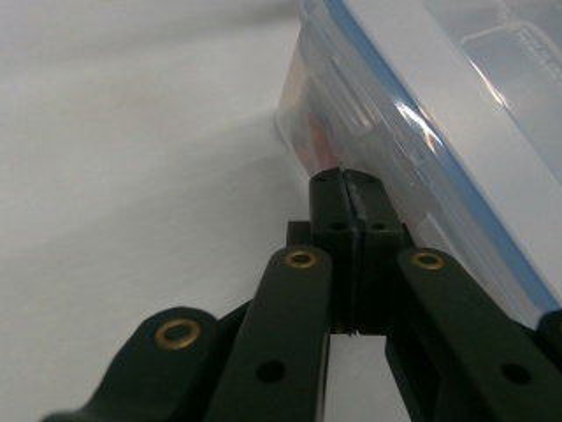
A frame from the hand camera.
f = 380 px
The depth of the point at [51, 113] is 16 centimetres.
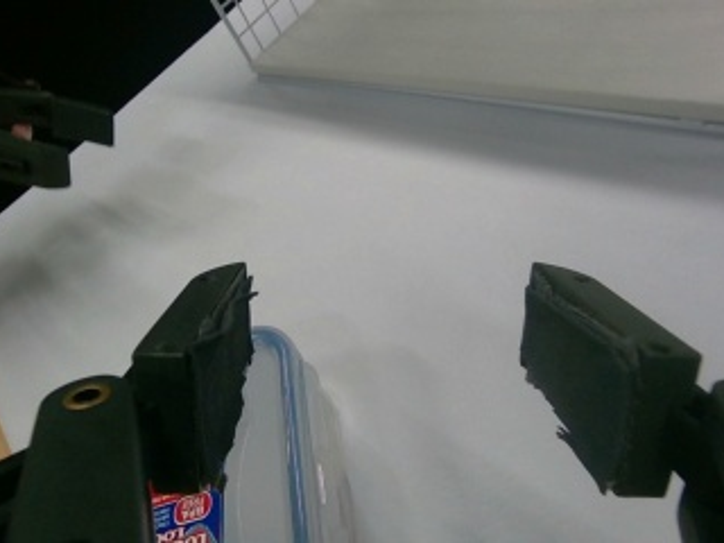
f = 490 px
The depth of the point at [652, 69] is 23 centimetres.
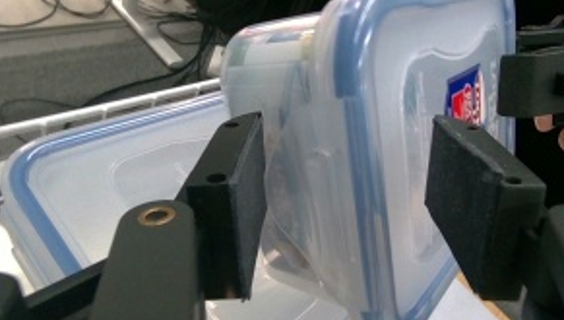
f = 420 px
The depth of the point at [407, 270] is 13 centimetres.
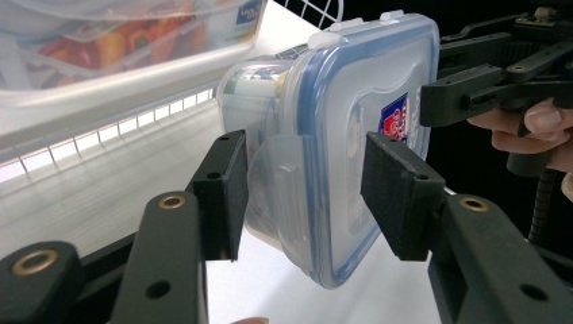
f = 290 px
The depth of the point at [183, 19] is 17 centimetres.
